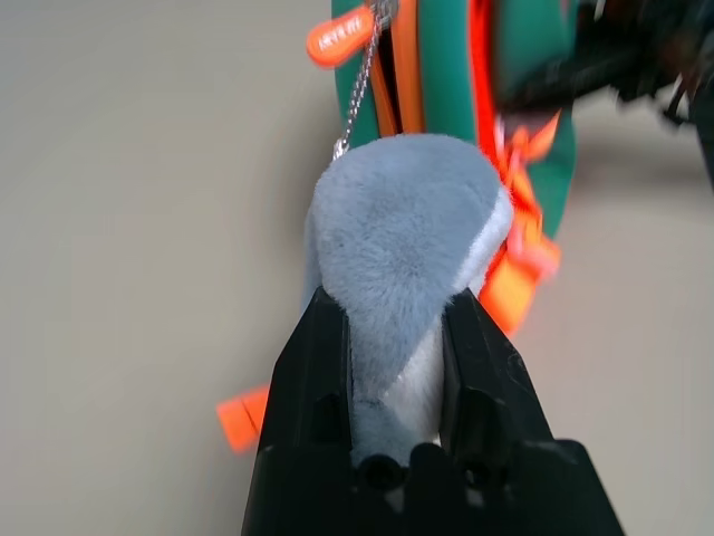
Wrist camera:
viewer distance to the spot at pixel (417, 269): 10.1 centimeters
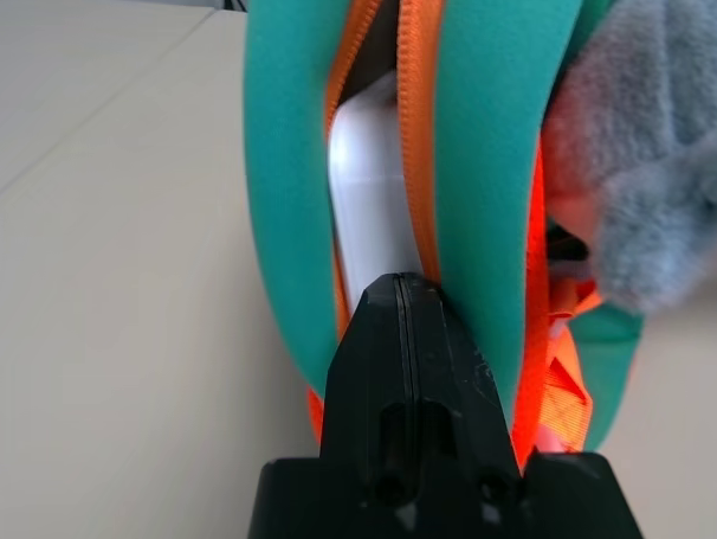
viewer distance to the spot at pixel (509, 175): 8.6 centimeters
